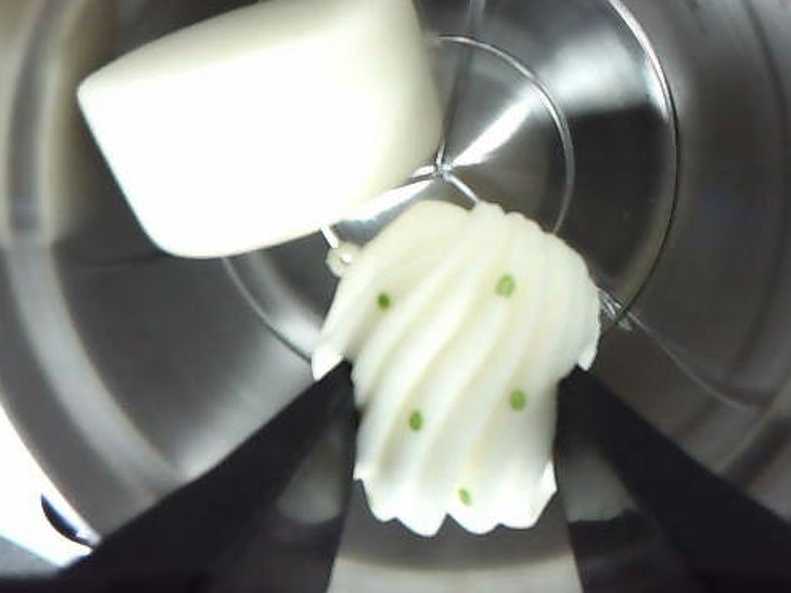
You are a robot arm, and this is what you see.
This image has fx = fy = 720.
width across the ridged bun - 0.04 metres
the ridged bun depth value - 0.10 metres
